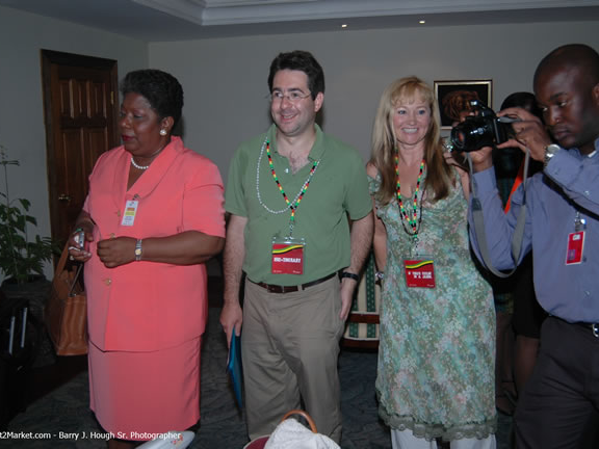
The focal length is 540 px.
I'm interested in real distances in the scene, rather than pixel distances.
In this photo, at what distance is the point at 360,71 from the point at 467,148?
218 inches

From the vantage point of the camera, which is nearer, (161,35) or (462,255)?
(462,255)

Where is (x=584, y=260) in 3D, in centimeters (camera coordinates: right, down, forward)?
(84, 11, 160)

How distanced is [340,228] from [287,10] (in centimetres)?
452

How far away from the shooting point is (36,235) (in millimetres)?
4881

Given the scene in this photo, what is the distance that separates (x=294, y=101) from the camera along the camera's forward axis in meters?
2.15

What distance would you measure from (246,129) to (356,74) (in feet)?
5.45

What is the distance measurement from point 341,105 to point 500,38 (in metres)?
2.10

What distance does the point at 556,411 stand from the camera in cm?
166

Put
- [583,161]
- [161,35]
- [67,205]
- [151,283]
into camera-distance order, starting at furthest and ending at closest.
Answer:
[161,35]
[67,205]
[151,283]
[583,161]

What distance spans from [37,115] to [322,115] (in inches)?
136

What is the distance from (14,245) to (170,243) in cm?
294

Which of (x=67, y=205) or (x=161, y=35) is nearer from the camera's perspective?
(x=67, y=205)

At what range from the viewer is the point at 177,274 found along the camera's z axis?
205cm

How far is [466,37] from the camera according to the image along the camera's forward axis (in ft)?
21.9

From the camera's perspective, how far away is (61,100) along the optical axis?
5639mm

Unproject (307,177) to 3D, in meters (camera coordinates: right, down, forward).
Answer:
(0.03, -0.19, 2.20)

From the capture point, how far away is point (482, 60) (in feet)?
22.0

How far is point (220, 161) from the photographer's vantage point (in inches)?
298

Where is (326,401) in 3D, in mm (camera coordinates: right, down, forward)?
(106, 711, 2161)

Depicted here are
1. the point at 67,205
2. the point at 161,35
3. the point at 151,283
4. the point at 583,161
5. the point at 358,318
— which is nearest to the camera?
the point at 583,161

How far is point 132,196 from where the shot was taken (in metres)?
2.05

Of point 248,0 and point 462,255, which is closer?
point 462,255
